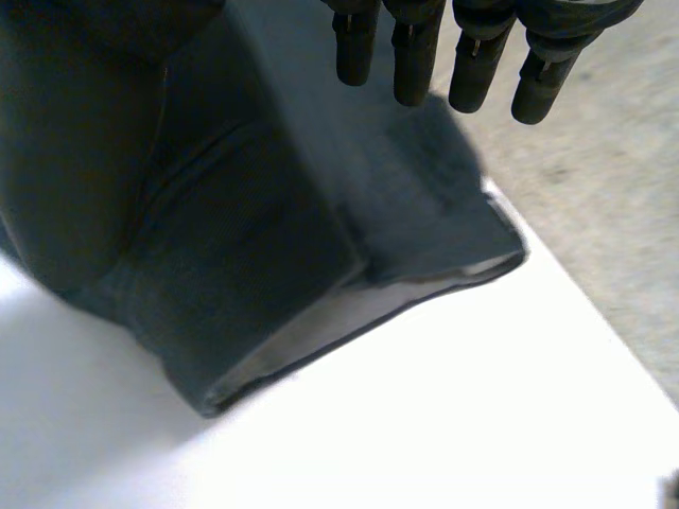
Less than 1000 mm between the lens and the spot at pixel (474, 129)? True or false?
True.
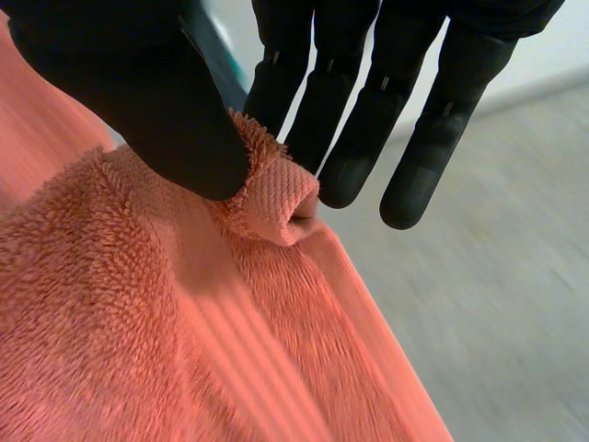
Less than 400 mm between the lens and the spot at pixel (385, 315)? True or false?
False.
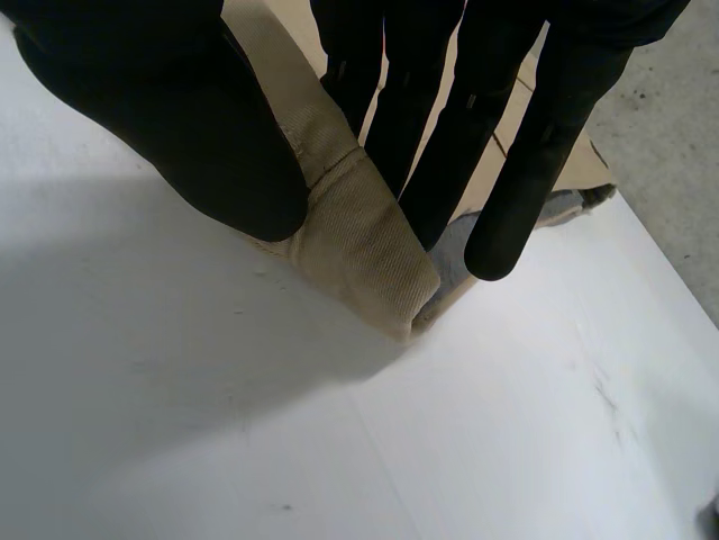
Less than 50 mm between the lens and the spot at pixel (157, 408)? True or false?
False.
